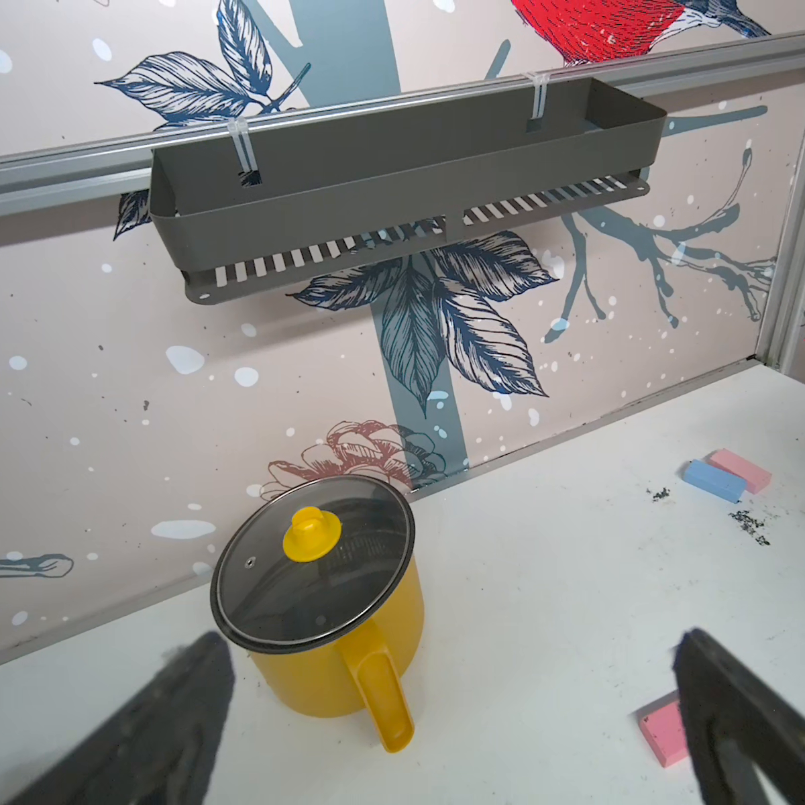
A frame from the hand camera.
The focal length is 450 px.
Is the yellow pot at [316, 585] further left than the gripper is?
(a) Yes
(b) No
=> a
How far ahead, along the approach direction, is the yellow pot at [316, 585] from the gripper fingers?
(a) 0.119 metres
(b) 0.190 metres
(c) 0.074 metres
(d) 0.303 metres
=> b
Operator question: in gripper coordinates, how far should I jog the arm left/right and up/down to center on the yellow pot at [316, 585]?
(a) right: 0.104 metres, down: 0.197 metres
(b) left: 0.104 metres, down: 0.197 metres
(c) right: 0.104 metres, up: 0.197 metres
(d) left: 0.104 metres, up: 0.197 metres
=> b
